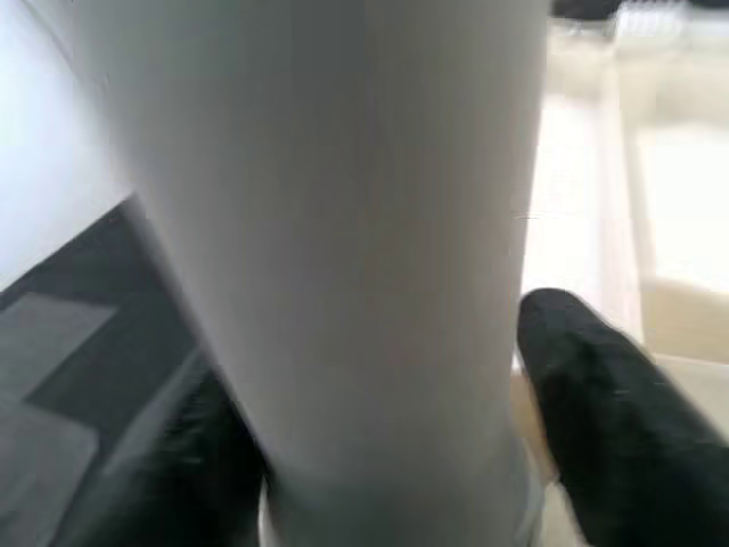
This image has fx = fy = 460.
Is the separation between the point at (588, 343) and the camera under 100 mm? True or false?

True.

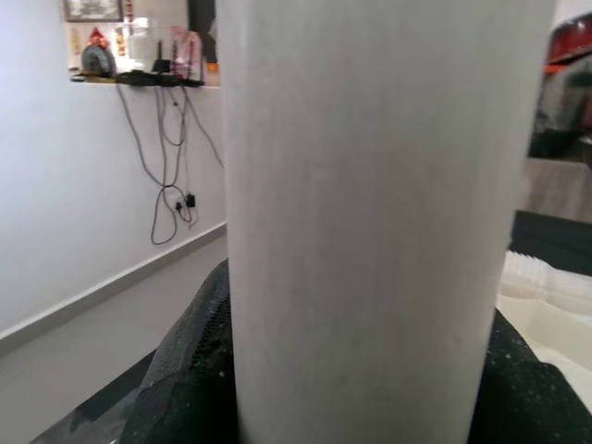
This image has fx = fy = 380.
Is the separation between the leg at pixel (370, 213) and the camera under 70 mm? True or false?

True.

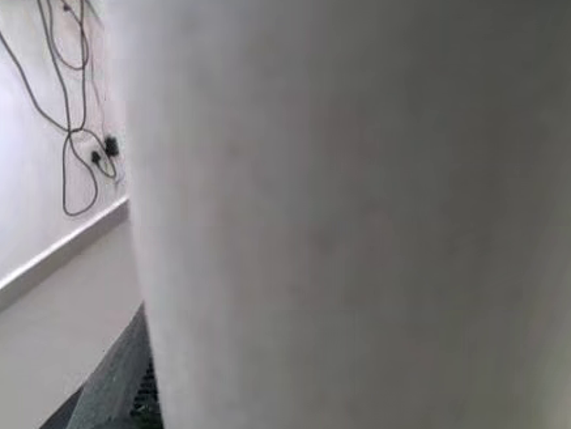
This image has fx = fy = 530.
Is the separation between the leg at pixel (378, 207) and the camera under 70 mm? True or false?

True.

